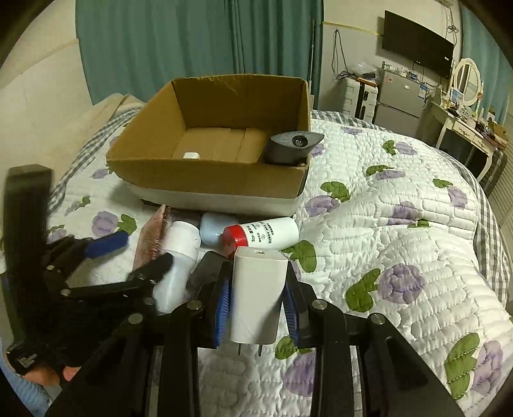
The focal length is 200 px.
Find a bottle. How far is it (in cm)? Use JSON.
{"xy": [275, 233], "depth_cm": 19.6}
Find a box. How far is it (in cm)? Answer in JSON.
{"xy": [221, 117], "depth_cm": 31.0}
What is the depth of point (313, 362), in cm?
11.6
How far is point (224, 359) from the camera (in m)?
0.129
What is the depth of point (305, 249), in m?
0.197
